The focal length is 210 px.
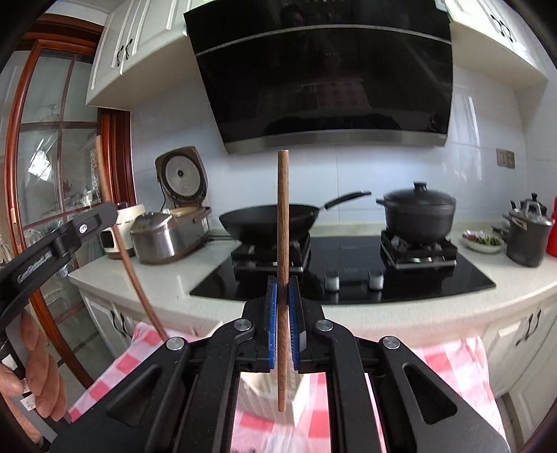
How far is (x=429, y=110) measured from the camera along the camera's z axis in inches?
21.46

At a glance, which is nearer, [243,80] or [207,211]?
[243,80]

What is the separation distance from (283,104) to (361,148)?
1.192 feet

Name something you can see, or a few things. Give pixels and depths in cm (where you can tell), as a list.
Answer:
- cloth (460, 369)
- worktop (163, 278): 60.2 cm

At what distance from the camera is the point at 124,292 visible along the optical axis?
510 mm

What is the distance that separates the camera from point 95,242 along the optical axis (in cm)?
102.8

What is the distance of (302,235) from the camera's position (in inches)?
23.93

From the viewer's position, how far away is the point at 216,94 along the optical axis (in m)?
0.65

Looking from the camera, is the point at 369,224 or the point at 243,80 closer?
the point at 243,80

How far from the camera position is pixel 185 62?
65.0 cm

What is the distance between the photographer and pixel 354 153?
80.7cm

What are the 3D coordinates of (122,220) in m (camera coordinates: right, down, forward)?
(-0.698, -0.047, 0.768)

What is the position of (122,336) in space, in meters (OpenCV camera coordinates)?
(-0.631, 0.423, 0.612)

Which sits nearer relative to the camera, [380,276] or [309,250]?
[380,276]

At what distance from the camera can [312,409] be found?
0.27 m

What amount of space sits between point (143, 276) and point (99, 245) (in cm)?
85.8

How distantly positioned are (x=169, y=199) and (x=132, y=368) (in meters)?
0.88

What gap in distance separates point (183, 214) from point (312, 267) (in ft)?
1.67
